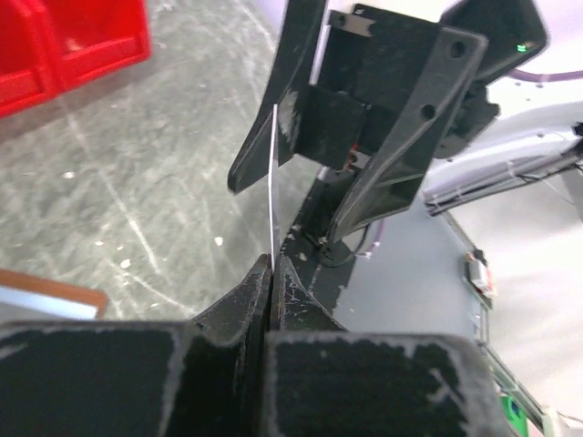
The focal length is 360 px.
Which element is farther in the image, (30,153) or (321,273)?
(321,273)

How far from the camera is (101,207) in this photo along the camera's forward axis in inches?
13.01

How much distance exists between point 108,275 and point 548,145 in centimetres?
50.5

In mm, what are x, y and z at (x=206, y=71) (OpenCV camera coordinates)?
(-116, -206, 489)

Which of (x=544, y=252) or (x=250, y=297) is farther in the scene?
(x=544, y=252)

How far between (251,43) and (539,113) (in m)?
0.434

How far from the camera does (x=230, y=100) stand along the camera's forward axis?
0.500m

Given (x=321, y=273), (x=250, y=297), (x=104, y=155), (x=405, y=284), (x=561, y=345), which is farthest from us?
(x=561, y=345)

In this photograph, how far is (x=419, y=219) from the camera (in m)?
0.779

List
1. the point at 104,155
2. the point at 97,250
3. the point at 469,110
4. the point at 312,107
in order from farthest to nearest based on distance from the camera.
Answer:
the point at 104,155 → the point at 97,250 → the point at 469,110 → the point at 312,107

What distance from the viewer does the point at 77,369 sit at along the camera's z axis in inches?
1.23

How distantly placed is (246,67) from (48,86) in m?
0.312

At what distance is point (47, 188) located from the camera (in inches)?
12.02

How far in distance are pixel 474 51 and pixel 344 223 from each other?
0.103m

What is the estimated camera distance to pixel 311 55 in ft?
0.661

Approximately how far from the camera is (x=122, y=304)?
1.028 ft

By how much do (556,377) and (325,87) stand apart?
1077 mm

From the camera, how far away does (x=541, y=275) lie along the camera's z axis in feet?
3.037

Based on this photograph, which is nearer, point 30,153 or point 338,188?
point 30,153

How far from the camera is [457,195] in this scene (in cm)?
77.4

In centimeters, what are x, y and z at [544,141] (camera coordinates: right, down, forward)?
(30.3, -9.5, 42.1)

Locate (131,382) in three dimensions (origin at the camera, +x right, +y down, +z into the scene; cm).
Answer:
(-1.4, 1.4, 3.1)

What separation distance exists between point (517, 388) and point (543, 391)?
185mm
